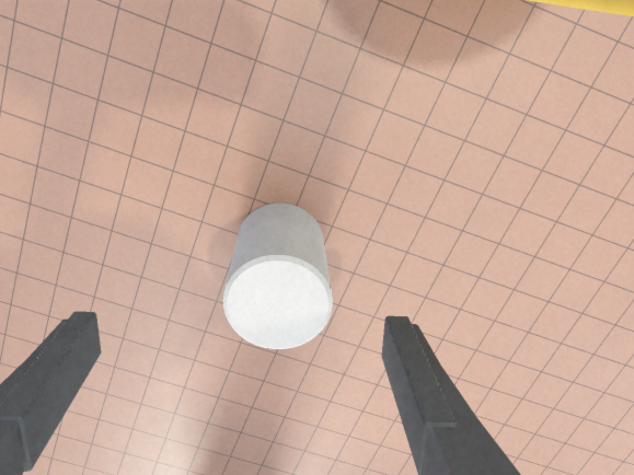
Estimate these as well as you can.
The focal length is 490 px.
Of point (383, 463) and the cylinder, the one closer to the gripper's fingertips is the cylinder.
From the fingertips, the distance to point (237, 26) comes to 0.09 m.
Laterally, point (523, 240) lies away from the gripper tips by 0.10 m right.
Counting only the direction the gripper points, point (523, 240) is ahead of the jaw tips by 0.06 m.
